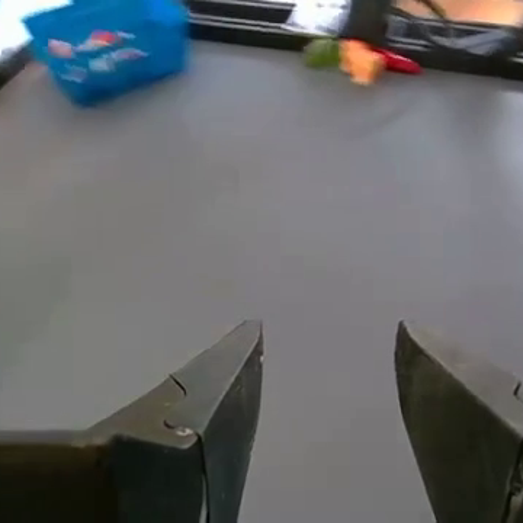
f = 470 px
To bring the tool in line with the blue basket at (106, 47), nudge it left.
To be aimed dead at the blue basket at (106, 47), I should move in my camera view up.
